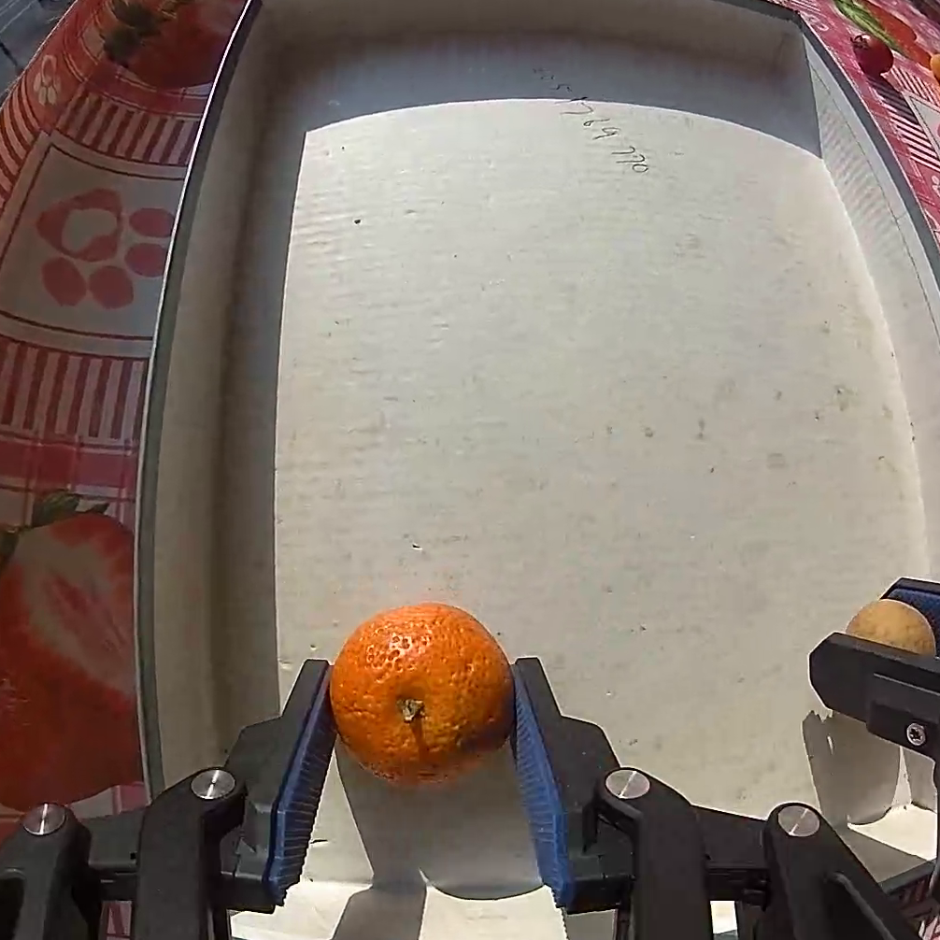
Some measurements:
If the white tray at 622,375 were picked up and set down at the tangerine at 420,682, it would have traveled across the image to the left.
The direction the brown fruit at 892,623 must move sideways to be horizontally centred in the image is left.
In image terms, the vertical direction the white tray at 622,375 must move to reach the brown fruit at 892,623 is down.
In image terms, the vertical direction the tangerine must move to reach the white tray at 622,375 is up.
